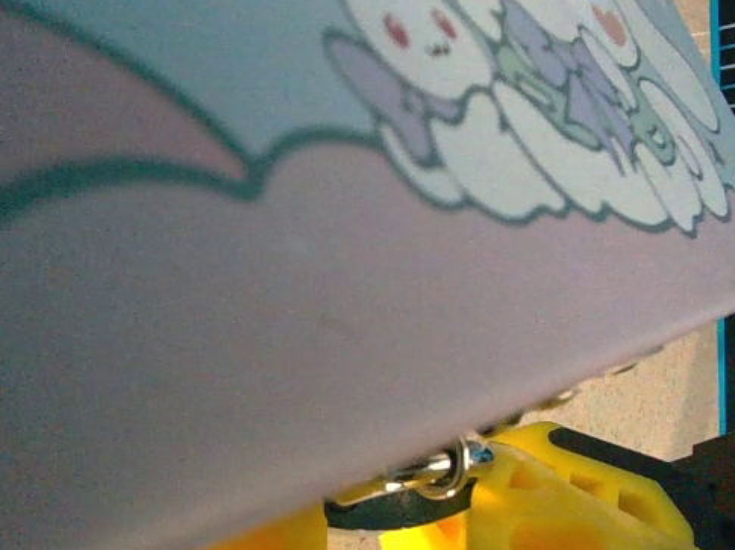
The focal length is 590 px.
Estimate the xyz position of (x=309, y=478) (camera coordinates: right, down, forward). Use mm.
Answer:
(-5, 16, 47)

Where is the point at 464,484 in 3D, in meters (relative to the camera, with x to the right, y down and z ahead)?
(0.013, 0.028, 0.079)

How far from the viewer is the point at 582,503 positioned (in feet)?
0.23

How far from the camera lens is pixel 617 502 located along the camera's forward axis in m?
0.13

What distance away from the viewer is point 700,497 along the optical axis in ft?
0.44

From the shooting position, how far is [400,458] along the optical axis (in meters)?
0.05

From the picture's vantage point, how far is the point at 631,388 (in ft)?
1.19

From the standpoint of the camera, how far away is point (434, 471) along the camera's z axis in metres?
0.08

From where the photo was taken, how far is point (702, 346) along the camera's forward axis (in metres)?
0.48

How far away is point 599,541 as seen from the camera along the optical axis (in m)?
0.06

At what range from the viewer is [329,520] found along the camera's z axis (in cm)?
7.1

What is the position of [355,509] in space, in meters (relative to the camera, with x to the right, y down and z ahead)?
(-0.001, 0.029, 0.073)
